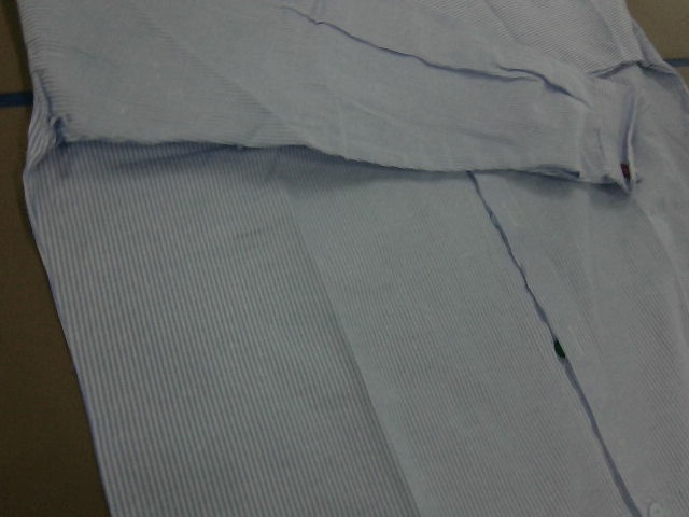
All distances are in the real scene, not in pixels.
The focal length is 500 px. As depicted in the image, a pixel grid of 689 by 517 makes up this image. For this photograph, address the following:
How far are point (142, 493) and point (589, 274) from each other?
298 millimetres

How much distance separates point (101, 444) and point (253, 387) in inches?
2.80

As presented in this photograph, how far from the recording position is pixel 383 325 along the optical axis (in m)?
0.282

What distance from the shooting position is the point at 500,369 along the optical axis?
11.64 inches

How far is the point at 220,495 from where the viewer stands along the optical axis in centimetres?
23.0

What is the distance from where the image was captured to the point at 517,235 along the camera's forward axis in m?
0.333

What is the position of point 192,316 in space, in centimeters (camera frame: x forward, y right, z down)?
(25.5, -7.8, 2.8)

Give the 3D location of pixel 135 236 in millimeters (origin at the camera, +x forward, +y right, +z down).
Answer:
(261, -109, -13)

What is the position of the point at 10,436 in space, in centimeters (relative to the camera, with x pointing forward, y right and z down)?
(21.5, -14.4, 7.6)

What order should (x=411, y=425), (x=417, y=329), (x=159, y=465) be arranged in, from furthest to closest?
1. (x=417, y=329)
2. (x=411, y=425)
3. (x=159, y=465)

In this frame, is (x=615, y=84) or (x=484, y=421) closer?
(x=484, y=421)

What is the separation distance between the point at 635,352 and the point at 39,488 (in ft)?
1.131

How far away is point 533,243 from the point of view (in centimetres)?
33.5

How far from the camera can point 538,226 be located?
0.343 metres

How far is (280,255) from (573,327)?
0.635 feet

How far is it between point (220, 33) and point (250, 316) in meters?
0.194

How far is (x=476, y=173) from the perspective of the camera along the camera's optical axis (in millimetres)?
342

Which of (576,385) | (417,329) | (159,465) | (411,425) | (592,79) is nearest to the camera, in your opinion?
(159,465)

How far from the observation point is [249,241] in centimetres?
27.3

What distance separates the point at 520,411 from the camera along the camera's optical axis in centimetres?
29.0

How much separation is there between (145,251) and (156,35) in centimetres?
15.0

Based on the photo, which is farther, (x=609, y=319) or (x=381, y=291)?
(x=609, y=319)

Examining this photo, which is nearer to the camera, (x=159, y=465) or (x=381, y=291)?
(x=159, y=465)
